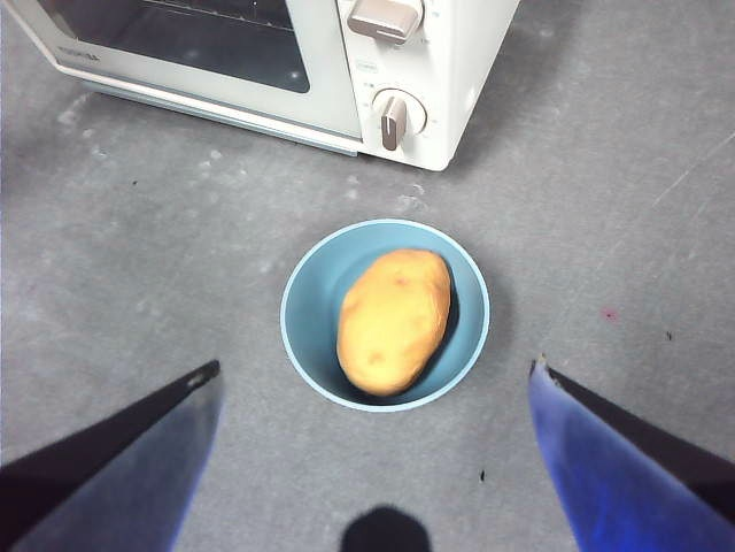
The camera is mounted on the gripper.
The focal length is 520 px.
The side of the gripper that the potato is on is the right.
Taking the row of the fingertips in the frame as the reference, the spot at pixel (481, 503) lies below it.
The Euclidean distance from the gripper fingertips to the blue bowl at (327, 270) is 0.21 m.
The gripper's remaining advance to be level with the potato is 0.15 m.
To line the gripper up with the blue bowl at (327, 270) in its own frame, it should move 0.03 m to the left and 0.05 m down.
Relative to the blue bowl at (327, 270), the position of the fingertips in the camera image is lower.
